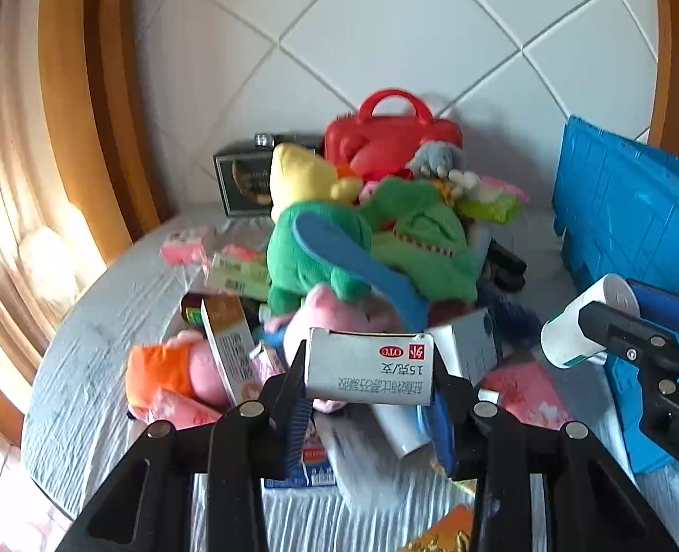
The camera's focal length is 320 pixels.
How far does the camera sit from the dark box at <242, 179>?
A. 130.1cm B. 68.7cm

B

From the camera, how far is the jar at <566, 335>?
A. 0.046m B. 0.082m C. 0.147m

C

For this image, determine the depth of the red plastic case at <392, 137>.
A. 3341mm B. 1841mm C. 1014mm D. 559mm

D

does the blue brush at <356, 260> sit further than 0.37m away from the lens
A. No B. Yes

A

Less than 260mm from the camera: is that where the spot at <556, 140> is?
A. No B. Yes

A

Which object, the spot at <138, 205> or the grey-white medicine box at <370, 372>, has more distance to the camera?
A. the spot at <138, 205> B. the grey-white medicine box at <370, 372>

A

